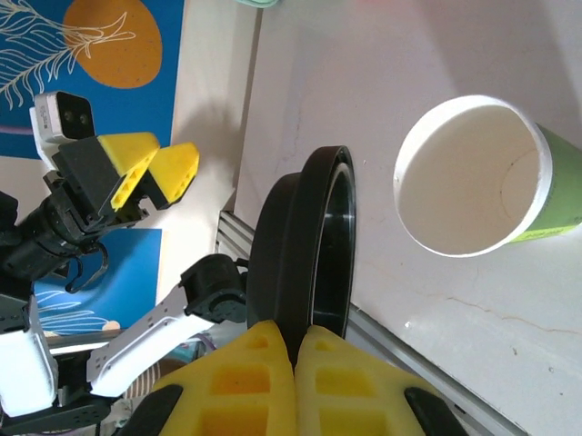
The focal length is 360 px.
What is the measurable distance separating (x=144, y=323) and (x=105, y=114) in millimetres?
393

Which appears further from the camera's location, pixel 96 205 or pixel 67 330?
pixel 67 330

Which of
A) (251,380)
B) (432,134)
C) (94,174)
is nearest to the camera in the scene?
(251,380)

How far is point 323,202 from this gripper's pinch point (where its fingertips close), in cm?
4.0

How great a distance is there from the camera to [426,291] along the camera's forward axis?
0.335 m

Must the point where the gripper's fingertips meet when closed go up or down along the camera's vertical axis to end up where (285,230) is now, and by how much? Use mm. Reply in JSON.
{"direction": "up", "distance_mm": 30}

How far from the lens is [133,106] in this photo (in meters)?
0.668

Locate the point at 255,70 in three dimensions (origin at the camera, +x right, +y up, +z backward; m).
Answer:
(-0.064, 0.283, -0.681)

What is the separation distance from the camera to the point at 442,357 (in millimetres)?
318

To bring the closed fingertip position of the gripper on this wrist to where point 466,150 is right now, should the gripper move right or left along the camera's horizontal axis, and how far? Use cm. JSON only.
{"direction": "right", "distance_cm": 11.2}

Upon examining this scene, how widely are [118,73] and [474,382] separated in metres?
0.702

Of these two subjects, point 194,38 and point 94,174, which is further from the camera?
point 194,38

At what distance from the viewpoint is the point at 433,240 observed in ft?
0.683

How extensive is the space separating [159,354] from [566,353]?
46.8 cm

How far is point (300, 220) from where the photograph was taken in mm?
99

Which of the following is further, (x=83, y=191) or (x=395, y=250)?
(x=395, y=250)

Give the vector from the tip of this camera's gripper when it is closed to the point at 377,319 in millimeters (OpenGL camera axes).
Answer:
(95, -77, -294)

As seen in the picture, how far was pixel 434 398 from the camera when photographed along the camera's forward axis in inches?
2.37

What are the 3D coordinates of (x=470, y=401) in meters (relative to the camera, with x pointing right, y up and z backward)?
(0.152, -0.153, -0.296)

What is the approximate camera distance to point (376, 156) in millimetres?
396

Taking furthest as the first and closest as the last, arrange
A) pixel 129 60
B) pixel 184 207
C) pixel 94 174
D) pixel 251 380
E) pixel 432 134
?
pixel 184 207
pixel 129 60
pixel 94 174
pixel 432 134
pixel 251 380

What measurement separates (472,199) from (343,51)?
294 millimetres

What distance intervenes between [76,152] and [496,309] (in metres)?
0.342

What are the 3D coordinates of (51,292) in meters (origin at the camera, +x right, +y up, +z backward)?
(-0.459, -0.143, -0.683)

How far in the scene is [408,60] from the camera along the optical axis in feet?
1.185

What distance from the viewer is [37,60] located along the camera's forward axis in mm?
580

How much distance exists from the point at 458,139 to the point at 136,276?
0.712m
